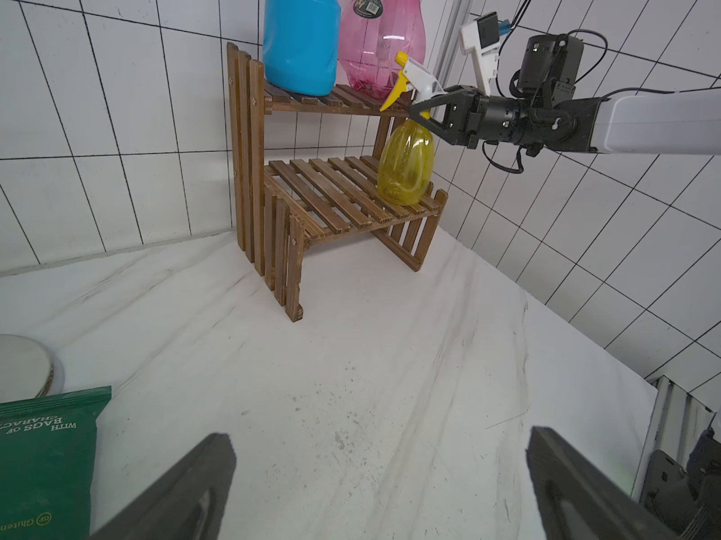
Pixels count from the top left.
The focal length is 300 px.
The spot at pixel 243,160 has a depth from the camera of 44.8 cm.
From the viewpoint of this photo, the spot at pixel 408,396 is 40.8 cm away.
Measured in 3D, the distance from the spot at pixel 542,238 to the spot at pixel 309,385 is 56.5 cm.
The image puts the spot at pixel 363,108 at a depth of 44.5 cm.
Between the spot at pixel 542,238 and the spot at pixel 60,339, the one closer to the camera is the spot at pixel 60,339.
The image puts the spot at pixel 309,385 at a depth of 38.7 cm.
